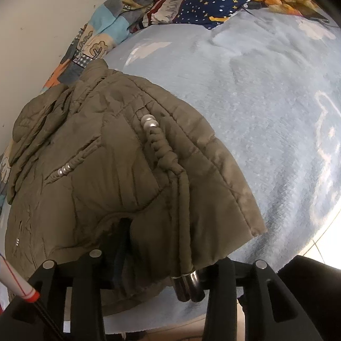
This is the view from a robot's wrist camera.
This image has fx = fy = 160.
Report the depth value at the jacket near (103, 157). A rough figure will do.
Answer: 5 inches from the camera.
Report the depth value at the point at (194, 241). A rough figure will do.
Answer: 3 inches from the camera.
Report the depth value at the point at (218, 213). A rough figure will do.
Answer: 3 inches from the camera.
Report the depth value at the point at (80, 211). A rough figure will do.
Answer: 5 inches from the camera.
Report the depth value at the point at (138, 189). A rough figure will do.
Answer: 4 inches from the camera.
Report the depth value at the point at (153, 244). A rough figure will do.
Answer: 3 inches from the camera.
